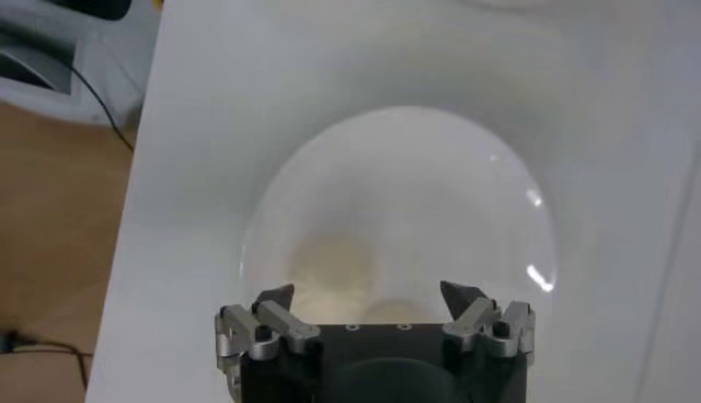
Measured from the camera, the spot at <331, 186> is thirteen inches away.
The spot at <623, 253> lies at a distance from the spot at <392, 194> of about eleven inches.
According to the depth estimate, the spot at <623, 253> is sixteen inches from the camera.
